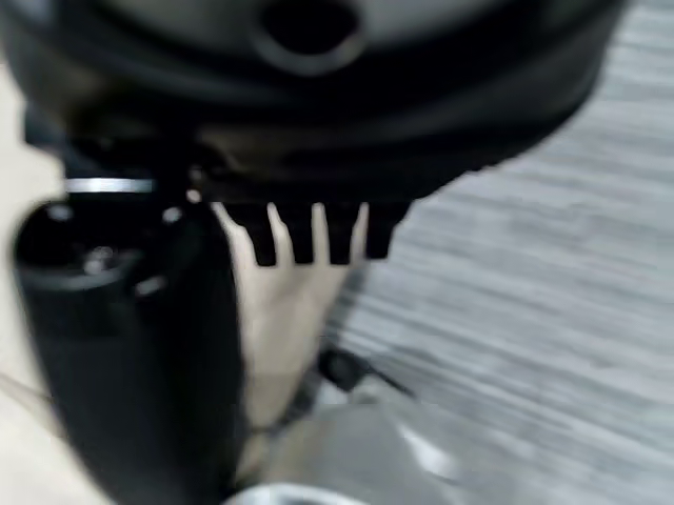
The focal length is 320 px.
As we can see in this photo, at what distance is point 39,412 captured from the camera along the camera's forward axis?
266 mm

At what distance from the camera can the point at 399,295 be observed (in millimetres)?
654

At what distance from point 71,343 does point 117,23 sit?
0.182ft

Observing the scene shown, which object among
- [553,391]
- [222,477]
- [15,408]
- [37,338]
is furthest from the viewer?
[553,391]

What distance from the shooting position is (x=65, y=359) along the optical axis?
0.207 ft

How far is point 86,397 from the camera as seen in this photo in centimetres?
6.8

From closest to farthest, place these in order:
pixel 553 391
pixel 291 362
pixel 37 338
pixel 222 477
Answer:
pixel 37 338
pixel 222 477
pixel 291 362
pixel 553 391

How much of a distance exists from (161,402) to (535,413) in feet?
2.15

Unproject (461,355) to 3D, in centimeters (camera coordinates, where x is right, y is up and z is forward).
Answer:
(23.7, -17.4, 60.0)

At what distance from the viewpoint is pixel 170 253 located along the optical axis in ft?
0.21

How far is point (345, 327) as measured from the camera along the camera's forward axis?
25.88 inches

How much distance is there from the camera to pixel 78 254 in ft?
0.20

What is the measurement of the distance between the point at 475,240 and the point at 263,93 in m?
0.68

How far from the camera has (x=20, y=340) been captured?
293mm

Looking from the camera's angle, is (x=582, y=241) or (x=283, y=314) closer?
(x=283, y=314)

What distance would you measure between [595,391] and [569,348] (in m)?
0.08

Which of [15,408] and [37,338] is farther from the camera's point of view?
[15,408]

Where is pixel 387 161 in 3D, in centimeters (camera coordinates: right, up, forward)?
(1.0, 2.0, 6.1)

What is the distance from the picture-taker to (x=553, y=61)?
0.156 feet

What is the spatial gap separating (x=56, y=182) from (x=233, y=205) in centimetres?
37.9

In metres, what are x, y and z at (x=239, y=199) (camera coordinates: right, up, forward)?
(-0.023, 0.015, 0.076)

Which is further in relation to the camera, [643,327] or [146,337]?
[643,327]

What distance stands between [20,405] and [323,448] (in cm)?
33.3
